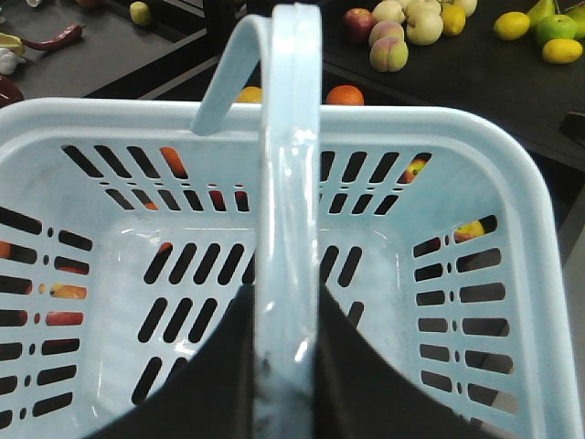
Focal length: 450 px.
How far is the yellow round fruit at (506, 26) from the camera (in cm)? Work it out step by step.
True size: about 8.0 cm
Endpoints: (494, 26), (529, 26)
Apparent size = 529 - 494 = 35 px
Depth = focal length * true size / apparent size = 450 * 8.0 / 35 = 102.9 cm
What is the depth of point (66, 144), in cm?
23.5
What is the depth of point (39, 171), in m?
0.246
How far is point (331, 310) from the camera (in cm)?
10.6
